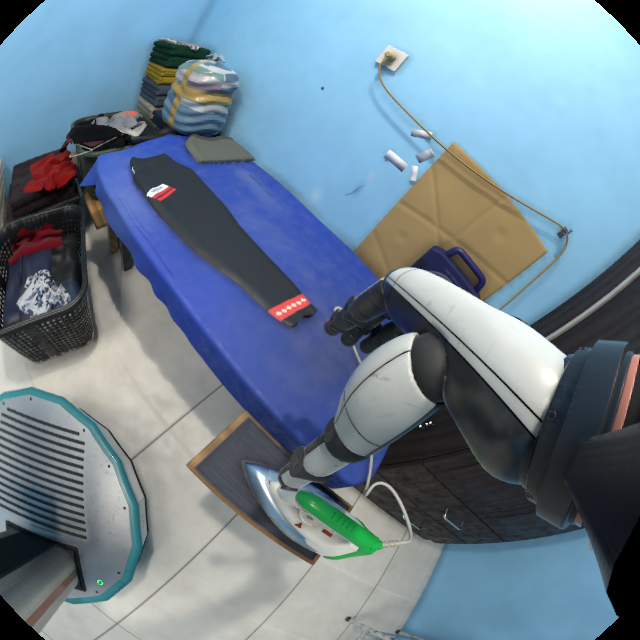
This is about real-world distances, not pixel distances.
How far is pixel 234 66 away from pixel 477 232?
4.256 ft

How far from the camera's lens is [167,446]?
71.7cm

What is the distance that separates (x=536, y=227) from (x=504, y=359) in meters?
0.808

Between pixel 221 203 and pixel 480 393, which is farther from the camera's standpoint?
pixel 221 203

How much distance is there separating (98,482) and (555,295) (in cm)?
142.8

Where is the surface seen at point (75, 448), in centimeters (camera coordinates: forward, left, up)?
(37.3, 62.8, -33.0)

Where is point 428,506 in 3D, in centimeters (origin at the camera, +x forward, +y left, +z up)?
(72.4, -41.3, -71.1)

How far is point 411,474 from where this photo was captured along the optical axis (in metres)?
0.674

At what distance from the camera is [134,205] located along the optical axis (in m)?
0.498

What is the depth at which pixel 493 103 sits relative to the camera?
1.371 feet

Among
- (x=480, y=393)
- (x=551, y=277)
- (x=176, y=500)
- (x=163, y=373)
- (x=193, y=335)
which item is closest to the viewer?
(x=480, y=393)

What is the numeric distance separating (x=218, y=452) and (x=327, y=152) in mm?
954

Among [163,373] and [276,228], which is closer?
[276,228]

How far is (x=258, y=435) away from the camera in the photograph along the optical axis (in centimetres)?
40.5

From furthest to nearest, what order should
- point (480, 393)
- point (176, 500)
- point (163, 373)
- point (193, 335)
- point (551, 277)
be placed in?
point (163, 373)
point (176, 500)
point (551, 277)
point (193, 335)
point (480, 393)

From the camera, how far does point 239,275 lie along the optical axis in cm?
55.8

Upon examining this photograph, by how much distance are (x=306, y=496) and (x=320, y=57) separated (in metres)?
1.235

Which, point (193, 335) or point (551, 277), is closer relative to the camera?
point (193, 335)

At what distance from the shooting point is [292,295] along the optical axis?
0.612 meters

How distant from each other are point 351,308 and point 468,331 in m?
0.137

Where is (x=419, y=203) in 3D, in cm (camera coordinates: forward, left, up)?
(71.0, -31.7, 37.1)

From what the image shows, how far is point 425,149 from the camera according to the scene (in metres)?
0.616

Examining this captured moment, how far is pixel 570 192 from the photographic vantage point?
1.351ft
